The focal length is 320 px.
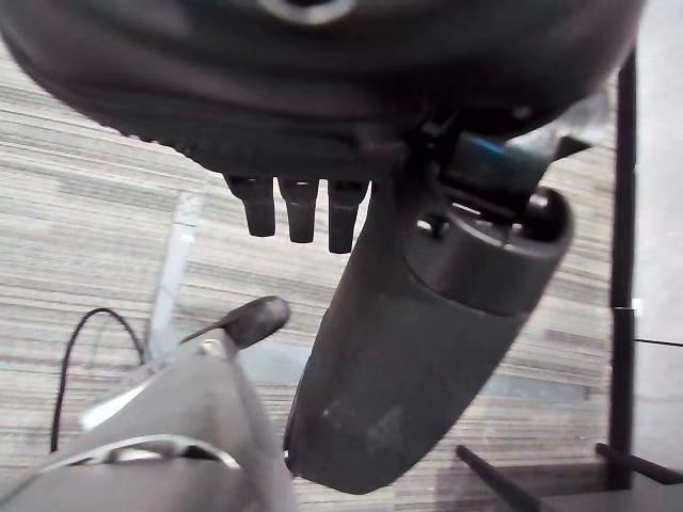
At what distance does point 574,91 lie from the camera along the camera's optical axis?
0.05 m

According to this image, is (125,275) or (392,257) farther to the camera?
(125,275)

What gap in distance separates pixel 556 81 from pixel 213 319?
1.949 ft

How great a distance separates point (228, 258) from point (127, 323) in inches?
7.48

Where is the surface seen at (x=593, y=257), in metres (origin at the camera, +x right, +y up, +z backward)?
(0.678, 0.024, -0.871)

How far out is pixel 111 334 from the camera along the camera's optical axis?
519mm

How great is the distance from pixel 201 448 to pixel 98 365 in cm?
50.8

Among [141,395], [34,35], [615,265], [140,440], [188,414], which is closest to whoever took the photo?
[34,35]

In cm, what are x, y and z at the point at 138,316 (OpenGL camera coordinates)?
(-33.9, -8.2, -53.3)

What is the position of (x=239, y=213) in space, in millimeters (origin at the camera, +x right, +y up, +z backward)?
(-193, 98, -599)

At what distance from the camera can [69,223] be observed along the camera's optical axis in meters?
0.52

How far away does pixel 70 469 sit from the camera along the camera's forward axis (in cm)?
11.1

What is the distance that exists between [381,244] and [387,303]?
1.3 cm

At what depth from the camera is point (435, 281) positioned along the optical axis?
0.06m

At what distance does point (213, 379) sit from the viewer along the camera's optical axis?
206 mm

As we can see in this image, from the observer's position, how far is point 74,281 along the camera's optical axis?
51.0 cm

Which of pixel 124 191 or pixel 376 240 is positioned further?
pixel 124 191

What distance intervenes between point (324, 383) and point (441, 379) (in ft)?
0.10

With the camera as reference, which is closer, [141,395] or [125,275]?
[141,395]

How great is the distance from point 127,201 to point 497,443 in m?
0.89

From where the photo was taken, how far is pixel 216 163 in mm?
69

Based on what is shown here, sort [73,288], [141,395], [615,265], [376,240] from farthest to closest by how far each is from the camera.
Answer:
[615,265] → [73,288] → [141,395] → [376,240]

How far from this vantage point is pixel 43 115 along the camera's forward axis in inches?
20.66
